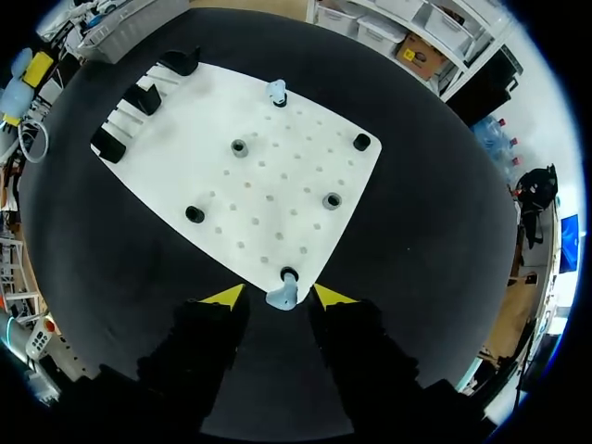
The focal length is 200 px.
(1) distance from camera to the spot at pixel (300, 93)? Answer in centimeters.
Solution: 16.3
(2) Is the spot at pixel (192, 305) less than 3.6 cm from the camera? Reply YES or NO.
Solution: NO
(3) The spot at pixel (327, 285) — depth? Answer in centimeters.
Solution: 14.6
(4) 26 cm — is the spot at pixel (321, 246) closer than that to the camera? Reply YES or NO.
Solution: YES
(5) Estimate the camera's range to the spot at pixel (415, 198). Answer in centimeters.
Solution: 16.2
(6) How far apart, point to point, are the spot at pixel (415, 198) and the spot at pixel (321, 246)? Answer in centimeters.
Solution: 10.6
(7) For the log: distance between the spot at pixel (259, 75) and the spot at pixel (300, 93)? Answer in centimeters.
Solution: 5.1
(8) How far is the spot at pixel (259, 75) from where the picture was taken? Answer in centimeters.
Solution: 16.3
